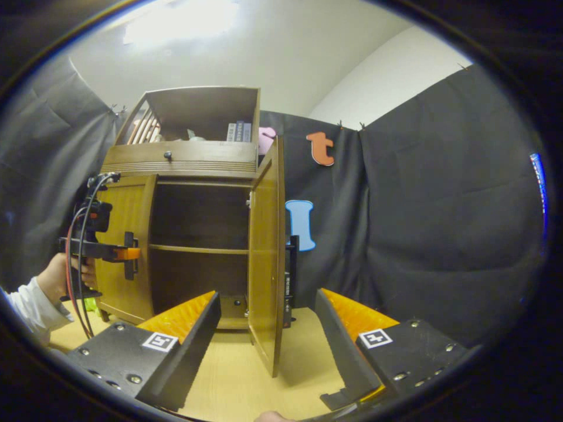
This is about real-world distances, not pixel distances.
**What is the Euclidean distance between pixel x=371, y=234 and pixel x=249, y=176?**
around 93.4 cm

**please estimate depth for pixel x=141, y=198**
around 44.8 cm

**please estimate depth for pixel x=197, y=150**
around 53.0 cm

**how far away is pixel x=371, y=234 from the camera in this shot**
around 111.8 cm

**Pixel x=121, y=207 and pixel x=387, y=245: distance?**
around 130.3 cm

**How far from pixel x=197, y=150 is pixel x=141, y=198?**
around 25.0 cm

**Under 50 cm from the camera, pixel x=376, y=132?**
no

